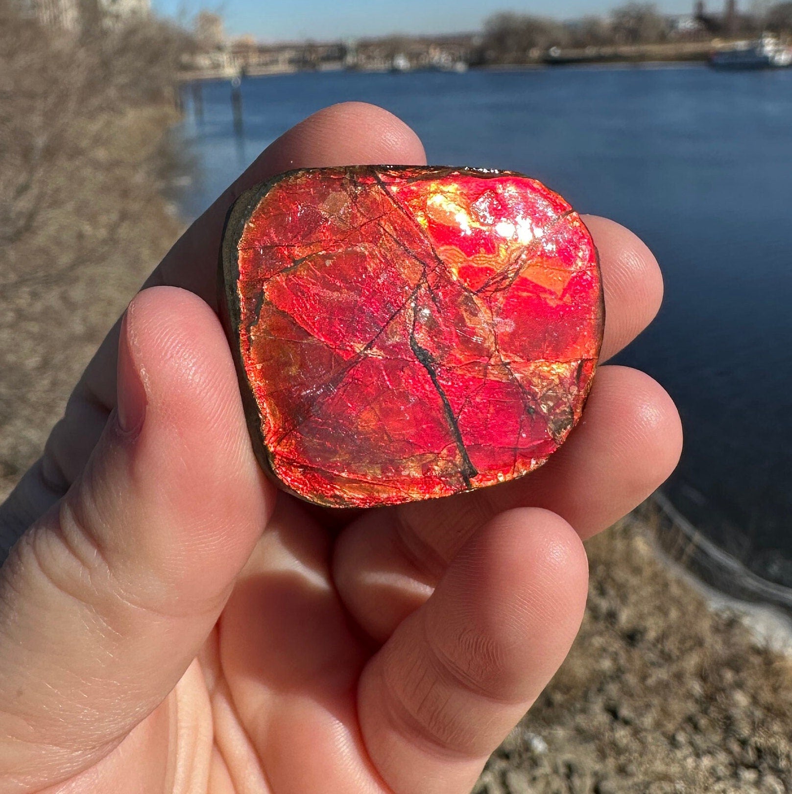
To grasp the ammolite specimen located at (410, 328), what opening width is needed, in m? Answer: 0.045 m
